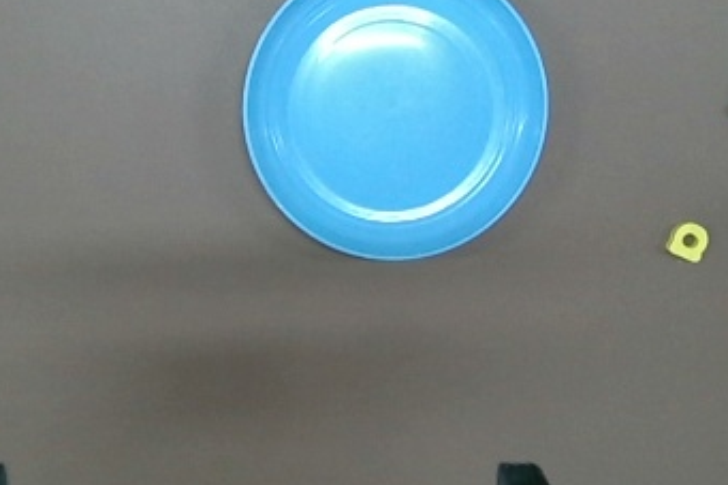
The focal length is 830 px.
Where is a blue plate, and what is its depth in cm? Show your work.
Location: (398, 105)
Endpoints: (242, 106), (549, 106)
Size in the image = 549 - 242 = 307 px
Actual size ~ 20.0 cm
Depth = focal length * actual size / size in the image = 830 * 20.0 / 307 = 54.1 cm
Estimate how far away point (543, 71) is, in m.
0.53
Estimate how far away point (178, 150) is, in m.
0.56
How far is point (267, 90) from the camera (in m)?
0.54
